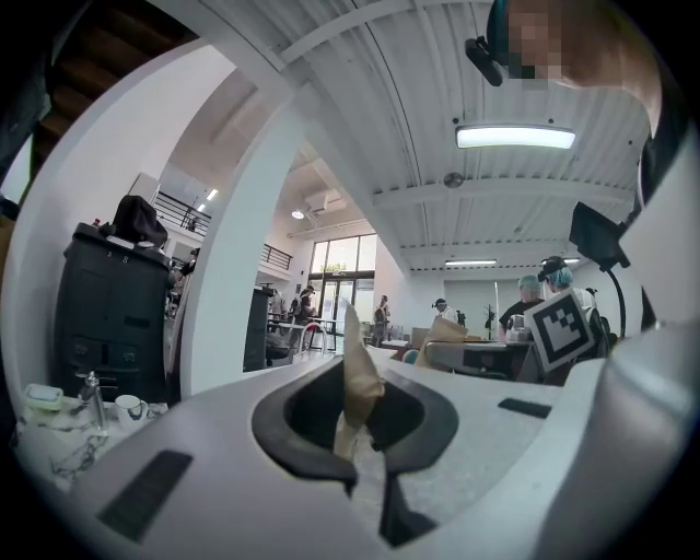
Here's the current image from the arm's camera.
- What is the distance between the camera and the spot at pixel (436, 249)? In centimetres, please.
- 343.4 centimetres
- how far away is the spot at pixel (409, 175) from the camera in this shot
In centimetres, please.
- 176.5 centimetres
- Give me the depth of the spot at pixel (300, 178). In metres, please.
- 4.824 metres
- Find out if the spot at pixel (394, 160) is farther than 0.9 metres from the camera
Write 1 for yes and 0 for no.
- 1
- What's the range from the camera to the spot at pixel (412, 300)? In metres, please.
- 4.947 metres
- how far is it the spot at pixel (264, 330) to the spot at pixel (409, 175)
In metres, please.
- 2.250 metres
